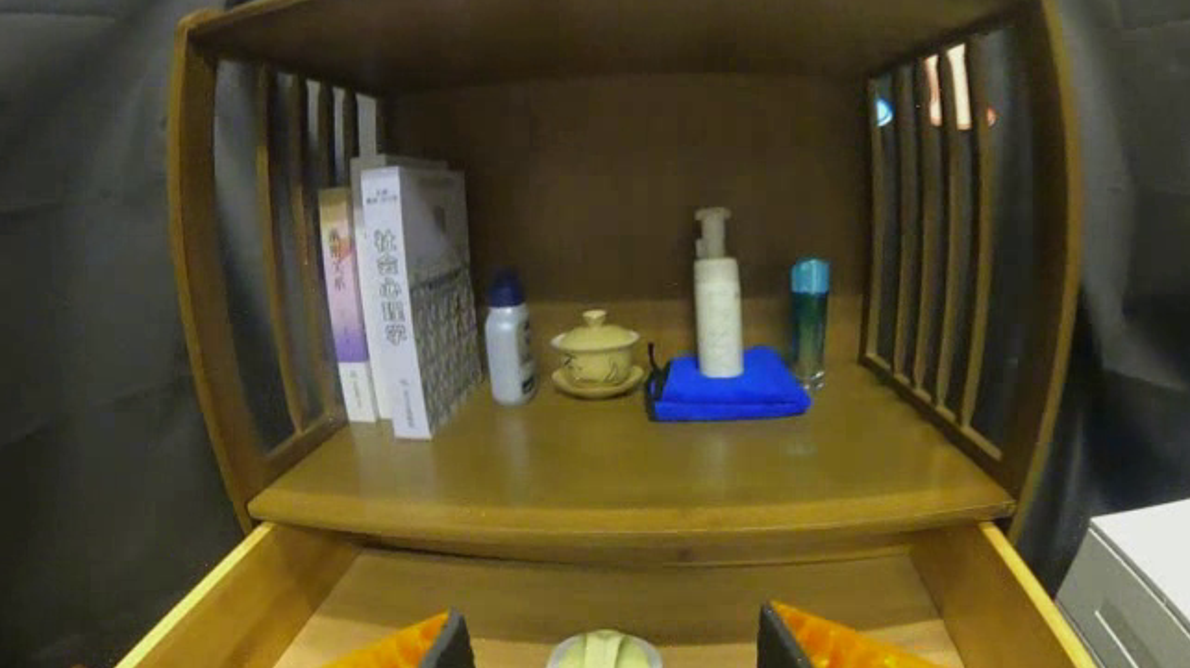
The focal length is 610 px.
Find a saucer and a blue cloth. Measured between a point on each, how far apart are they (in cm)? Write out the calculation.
Saucer: pixel (583, 391), depth ≈ 55.4 cm
Blue cloth: pixel (765, 391), depth ≈ 51.0 cm
Difference across the image ≈ 15.7 cm
Depth difference = 55.4 - 51.0 = 4.4 cm
Straight-line distance = √(difference across the image² + depth difference²) = √(15.7² + 4.4²) = 16.3 cm
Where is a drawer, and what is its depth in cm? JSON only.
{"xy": [913, 572], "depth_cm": 41.4}
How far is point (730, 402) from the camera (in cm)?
50.5
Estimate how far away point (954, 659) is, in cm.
31.3
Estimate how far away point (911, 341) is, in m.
0.523
